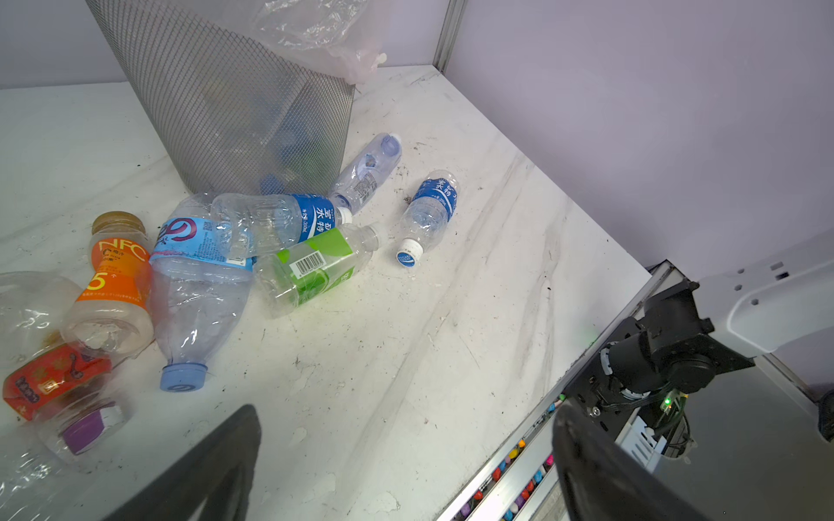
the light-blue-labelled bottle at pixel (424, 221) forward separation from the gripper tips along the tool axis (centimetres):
31.5
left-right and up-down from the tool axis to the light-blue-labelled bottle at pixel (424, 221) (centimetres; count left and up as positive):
(-2.4, -5.2)
